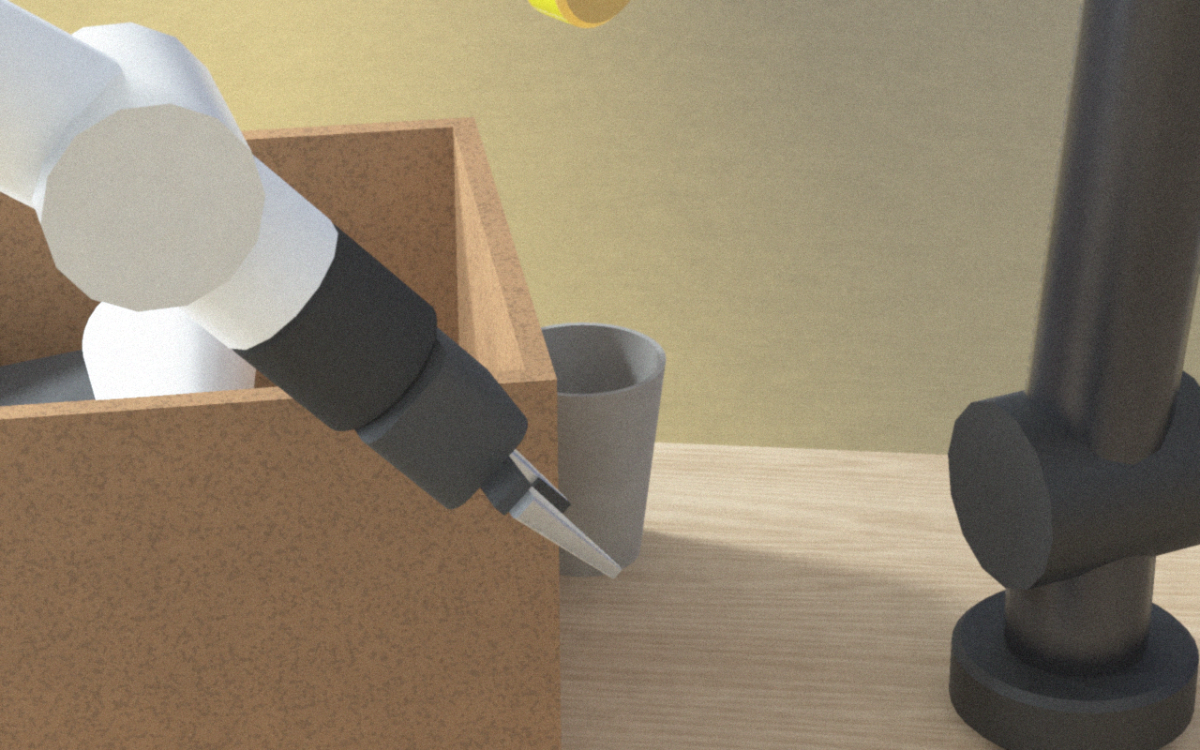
[INFO] the point at column 726, row 414 camera range: 11 feet
[INFO] the point at column 51, row 348 vs the point at column 233, row 188 nearer: the point at column 233, row 188
[INFO] depth reading for the point at column 384, row 652: 4 feet
[INFO] lens-to-point at column 453, row 306 distance: 5 feet
[INFO] lens-to-point at column 120, row 324 distance: 5 feet
[INFO] the point at column 99, row 18 distance from lens: 14 feet
